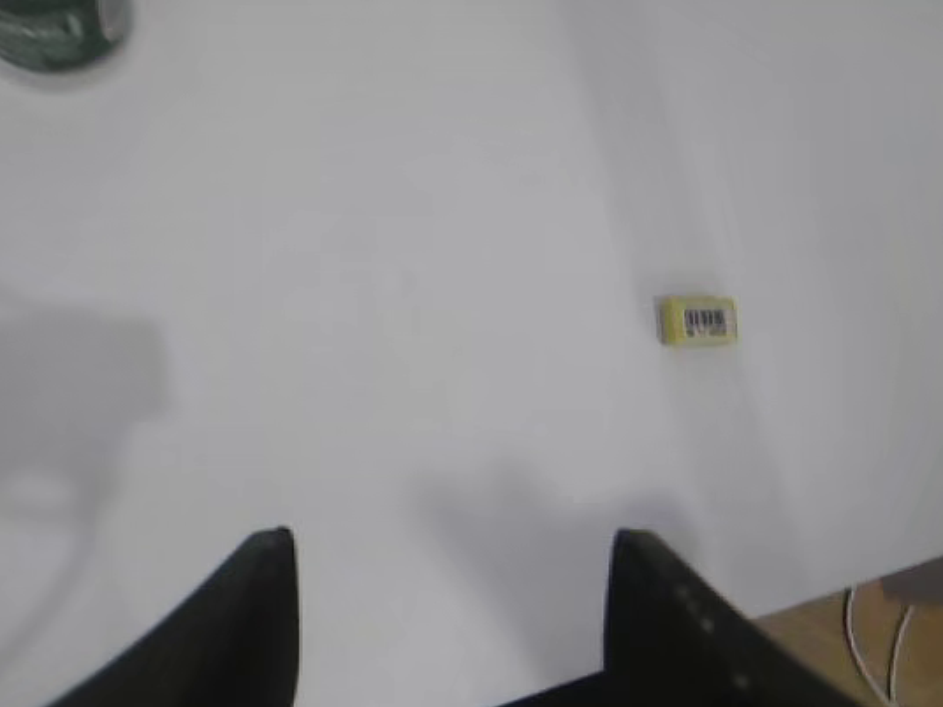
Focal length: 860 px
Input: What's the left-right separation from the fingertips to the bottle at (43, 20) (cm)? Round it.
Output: Roughly 13 centimetres left.
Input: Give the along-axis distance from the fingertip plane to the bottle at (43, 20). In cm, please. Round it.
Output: About 21 centimetres along the axis.
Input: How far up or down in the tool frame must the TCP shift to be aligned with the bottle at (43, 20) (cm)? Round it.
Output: Shift 7 centimetres up.
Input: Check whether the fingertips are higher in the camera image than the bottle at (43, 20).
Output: No.
